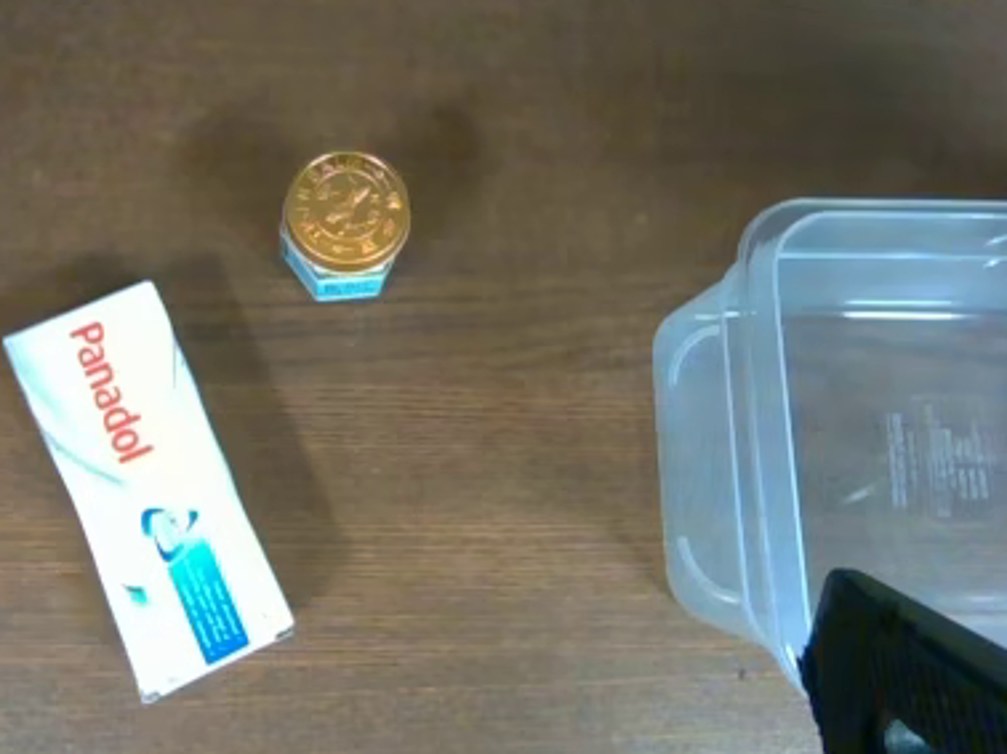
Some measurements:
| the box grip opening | 4.7 centimeters |
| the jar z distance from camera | 27.1 centimeters |
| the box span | 12.0 centimeters |
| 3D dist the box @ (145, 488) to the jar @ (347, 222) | 10.3 centimeters |
